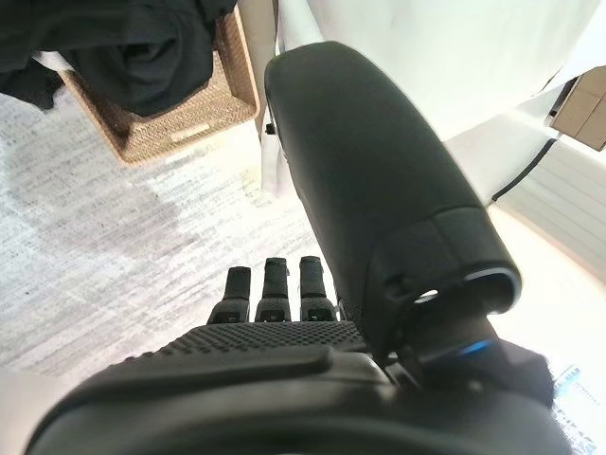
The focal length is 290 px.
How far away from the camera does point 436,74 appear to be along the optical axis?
535 millimetres

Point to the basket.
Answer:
[185,118]

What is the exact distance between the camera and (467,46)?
20.22 inches

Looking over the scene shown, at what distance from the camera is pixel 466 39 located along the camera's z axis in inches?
19.70

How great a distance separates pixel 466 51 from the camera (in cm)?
52.0
